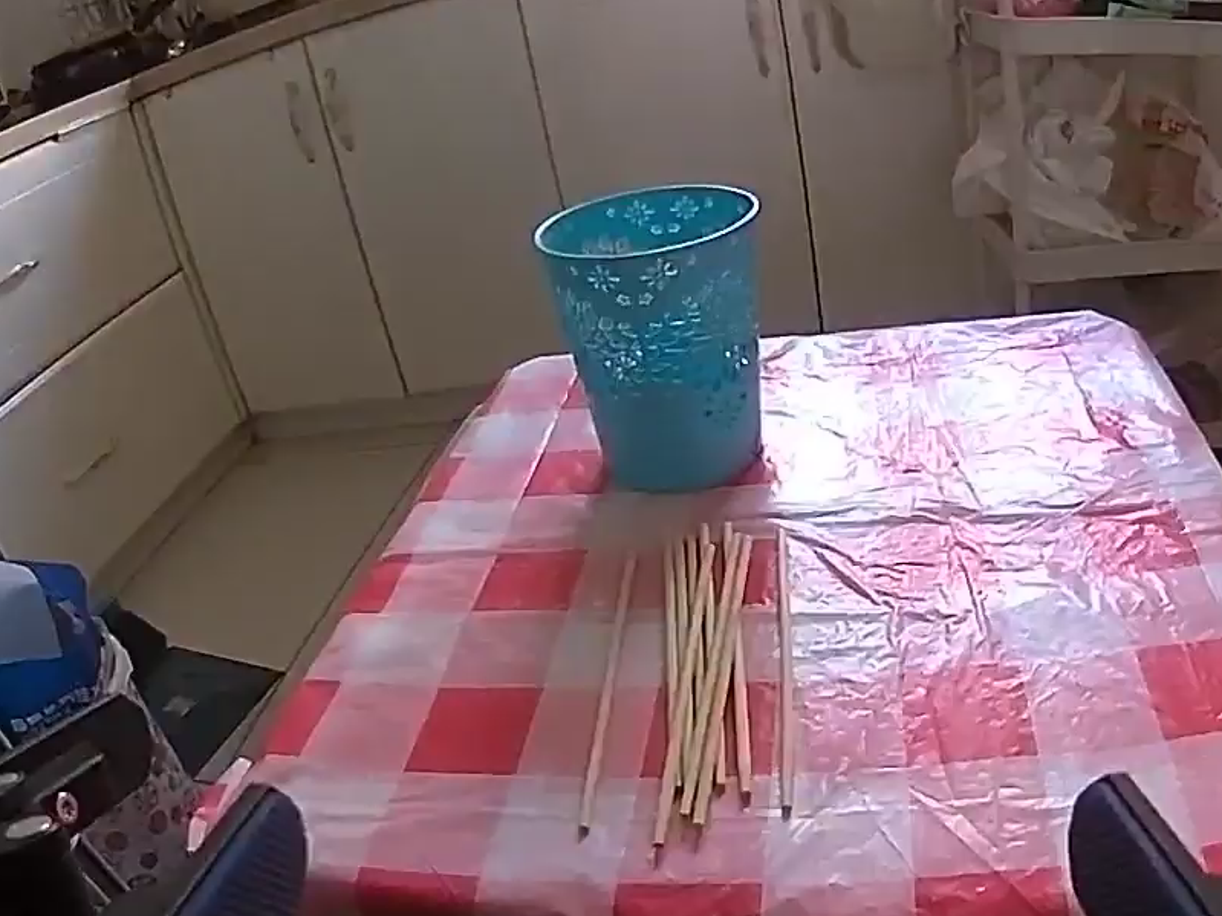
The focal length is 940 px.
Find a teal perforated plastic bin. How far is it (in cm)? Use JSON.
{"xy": [652, 277], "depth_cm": 48.0}
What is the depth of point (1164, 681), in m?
0.372
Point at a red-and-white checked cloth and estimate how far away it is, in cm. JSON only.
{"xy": [1034, 587], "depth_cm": 44.0}
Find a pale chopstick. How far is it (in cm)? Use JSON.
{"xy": [601, 705], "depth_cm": 42.3}
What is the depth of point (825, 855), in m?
0.335
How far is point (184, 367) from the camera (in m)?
1.525
